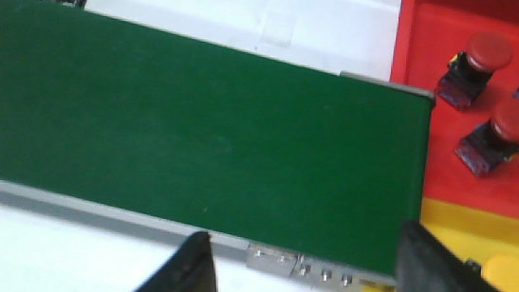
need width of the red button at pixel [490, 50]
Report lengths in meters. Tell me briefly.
Approximately 0.036 m.
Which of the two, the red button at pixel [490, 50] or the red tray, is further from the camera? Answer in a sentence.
My answer is the red tray.
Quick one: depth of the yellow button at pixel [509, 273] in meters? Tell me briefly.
0.304 m or so.
